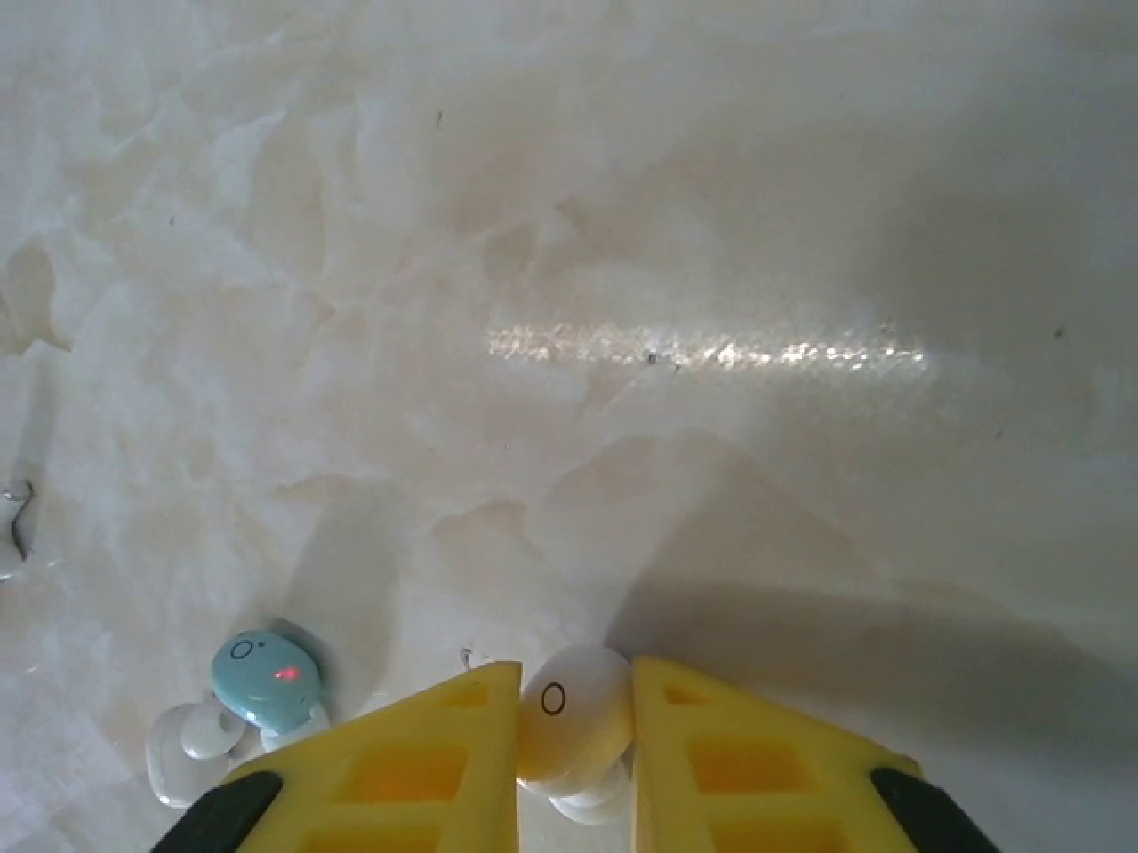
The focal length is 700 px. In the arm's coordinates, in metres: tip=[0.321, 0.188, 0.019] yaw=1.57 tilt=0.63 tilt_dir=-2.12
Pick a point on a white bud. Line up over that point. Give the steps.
White bud: pixel (566, 722)
Spot straight below the gripper: (574, 698)
Gap right in the picture ≈ 0.001 m
Gap up in the picture ≈ 0.000 m
Picture right, in the arm's axes = (cos(yaw), sin(yaw)) = (cos(1.57), sin(1.57)) = (0.001, 1.000)
Picture up, in the arm's axes = (-sin(yaw), cos(yaw)) = (-1.000, 0.001)
Move = gap right × picture right + gap up × picture up = 0.001 × (0.001, 1.000) + 0.000 × (-1.000, 0.001) = (0.000, 0.001) m
New position = tip + move = (0.321, 0.188) + (0.000, 0.001) = (0.321, 0.189) m
Distance to move = √(0.000² + 0.001²) = 0.001 m
Lined up already (within 0.02 m)? 0.001 < 0.02, so yes
